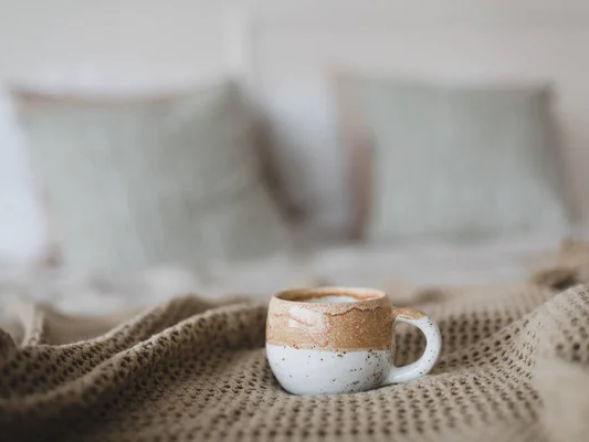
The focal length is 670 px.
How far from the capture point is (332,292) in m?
0.58

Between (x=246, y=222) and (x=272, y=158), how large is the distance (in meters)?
0.39

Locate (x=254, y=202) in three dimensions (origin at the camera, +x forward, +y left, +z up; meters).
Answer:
(1.45, 0.09, 0.04)

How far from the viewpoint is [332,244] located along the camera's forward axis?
1.62 meters

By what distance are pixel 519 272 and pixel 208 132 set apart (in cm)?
73

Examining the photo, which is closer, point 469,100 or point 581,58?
point 469,100

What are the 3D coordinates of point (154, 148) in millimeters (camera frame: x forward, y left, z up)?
(1371, 288, 149)

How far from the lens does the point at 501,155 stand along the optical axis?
1.59 metres

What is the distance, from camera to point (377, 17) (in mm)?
2173

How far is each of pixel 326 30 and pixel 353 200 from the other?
0.71 metres

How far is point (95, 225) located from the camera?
129 centimetres

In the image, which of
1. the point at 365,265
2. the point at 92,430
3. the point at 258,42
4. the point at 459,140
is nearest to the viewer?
the point at 92,430

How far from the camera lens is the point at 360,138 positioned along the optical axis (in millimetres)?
1760

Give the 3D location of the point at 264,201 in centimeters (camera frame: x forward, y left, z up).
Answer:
(148, 7, 4)

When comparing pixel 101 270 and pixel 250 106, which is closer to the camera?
pixel 101 270

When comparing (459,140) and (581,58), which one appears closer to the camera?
(459,140)

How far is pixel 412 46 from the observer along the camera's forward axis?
86.5 inches

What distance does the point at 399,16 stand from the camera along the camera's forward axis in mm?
2184

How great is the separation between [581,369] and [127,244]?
1024mm

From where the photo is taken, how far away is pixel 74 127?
1376mm

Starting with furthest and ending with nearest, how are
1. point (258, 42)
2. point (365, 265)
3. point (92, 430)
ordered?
point (258, 42), point (365, 265), point (92, 430)

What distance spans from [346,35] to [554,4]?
2.42 ft

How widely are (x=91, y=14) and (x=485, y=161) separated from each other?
1261mm
